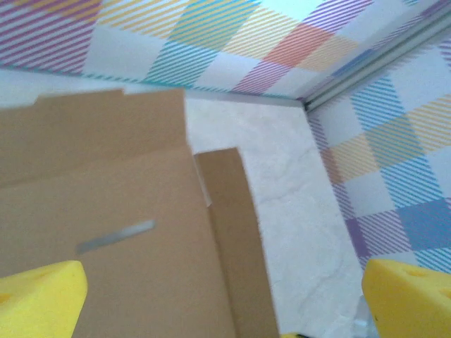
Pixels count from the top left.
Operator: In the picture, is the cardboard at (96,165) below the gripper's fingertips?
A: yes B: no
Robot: B
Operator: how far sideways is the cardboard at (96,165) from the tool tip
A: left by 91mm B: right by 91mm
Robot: A
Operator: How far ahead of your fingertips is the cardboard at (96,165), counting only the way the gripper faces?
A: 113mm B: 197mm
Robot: A
